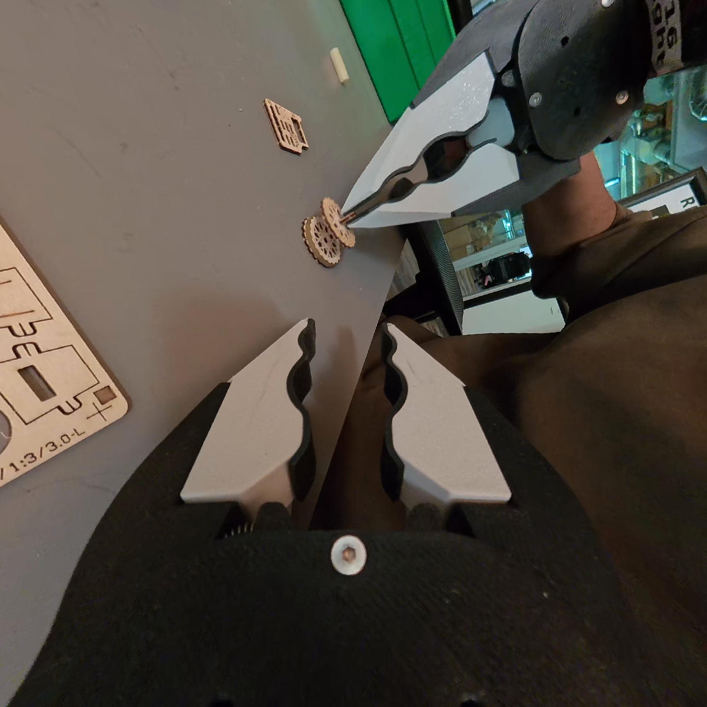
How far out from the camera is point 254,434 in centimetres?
7.7

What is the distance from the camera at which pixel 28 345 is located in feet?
0.250

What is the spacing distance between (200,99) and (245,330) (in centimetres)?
11.4

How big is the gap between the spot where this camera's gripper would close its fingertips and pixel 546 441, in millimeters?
152

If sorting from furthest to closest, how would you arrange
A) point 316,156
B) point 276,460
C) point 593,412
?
point 316,156, point 593,412, point 276,460

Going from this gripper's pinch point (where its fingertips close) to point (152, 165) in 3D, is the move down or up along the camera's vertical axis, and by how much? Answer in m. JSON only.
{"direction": "up", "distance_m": 0.059}

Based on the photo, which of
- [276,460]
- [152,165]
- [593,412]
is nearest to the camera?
[276,460]

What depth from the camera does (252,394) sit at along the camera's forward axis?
0.294ft

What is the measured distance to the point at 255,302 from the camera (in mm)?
146

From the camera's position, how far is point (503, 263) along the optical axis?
14.190 ft

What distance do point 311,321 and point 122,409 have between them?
0.078 m

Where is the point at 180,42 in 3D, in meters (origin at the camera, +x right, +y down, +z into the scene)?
(-0.082, -0.147, 0.140)

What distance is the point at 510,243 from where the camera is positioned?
3644 mm

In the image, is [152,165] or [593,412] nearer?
[152,165]

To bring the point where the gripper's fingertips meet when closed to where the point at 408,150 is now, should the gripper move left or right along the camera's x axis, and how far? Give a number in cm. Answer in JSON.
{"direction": "right", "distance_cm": 3.1}

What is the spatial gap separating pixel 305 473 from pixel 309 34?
0.366 m

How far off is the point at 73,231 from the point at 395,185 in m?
0.345

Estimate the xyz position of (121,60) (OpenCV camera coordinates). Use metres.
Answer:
(-0.090, -0.113, 0.115)

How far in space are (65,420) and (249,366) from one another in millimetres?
49

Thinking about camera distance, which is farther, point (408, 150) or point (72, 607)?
point (408, 150)

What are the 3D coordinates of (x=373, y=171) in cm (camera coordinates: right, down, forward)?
(1.2, -10.6, 17.3)

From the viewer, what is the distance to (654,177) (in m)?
3.676

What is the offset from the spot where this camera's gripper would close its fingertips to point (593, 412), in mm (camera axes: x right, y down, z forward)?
(157, 53, 41)

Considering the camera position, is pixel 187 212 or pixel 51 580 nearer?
pixel 51 580

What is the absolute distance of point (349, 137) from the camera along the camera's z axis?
28.7 cm

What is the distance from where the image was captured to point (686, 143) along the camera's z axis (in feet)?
9.869
